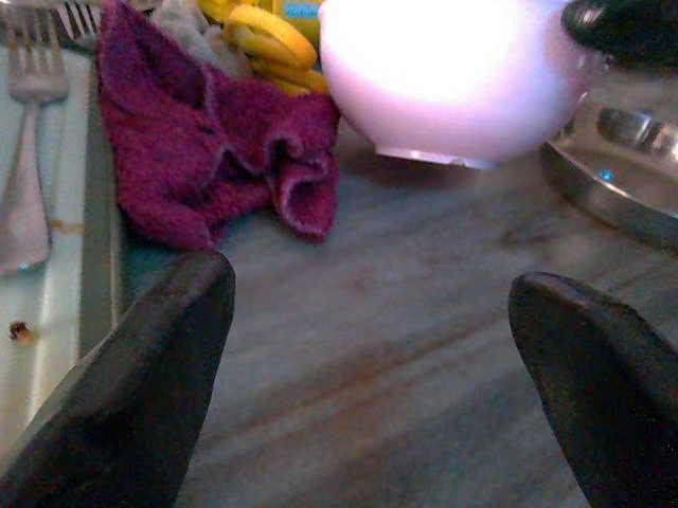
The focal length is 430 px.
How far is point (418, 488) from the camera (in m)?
0.117
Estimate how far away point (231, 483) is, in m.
0.110
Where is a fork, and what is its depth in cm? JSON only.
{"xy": [36, 73], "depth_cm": 20.4}
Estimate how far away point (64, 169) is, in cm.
15.5
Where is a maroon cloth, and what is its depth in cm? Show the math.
Pixel: (213, 147)
Endpoints: (104, 123), (336, 131)
Size in the image = √((336 − 104)² + (131 − 123)²) = 232 px
Actual size ≈ 9.8 cm
Depth = focal length × actual size / size in the image = 430 × 9.8 / 232 = 18.2 cm
